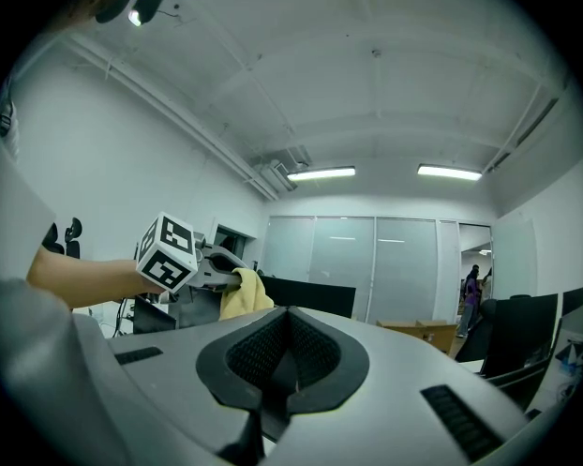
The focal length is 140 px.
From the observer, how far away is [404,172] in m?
2.365

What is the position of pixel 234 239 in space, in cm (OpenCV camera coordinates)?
(-135.4, 15.4, 325.3)

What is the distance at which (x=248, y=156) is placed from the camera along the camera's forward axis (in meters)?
2.960

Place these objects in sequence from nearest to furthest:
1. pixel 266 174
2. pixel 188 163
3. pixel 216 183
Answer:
pixel 188 163 < pixel 216 183 < pixel 266 174

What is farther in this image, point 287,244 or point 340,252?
point 287,244

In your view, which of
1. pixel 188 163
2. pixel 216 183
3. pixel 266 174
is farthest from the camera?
pixel 266 174

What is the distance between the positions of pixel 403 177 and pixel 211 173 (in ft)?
12.214

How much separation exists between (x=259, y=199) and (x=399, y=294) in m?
3.591

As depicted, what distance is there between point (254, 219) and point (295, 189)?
1236 millimetres

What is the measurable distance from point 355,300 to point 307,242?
4.709 feet

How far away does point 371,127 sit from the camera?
1785 millimetres

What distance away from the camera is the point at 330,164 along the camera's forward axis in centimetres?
298.2

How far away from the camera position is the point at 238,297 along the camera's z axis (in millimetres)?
248

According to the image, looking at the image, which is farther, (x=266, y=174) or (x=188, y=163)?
(x=266, y=174)

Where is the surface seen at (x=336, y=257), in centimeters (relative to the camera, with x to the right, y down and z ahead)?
(83.7, 45.8, 257.2)

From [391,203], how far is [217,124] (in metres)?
3.575

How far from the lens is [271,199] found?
11.385 feet

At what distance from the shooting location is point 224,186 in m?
2.541

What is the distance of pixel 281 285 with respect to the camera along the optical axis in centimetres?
67.5

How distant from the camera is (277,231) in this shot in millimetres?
3278

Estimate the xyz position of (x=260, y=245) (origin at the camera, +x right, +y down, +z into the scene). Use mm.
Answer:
(-756, 293, 3356)

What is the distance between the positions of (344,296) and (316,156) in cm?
306.5

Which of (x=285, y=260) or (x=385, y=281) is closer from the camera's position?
(x=385, y=281)
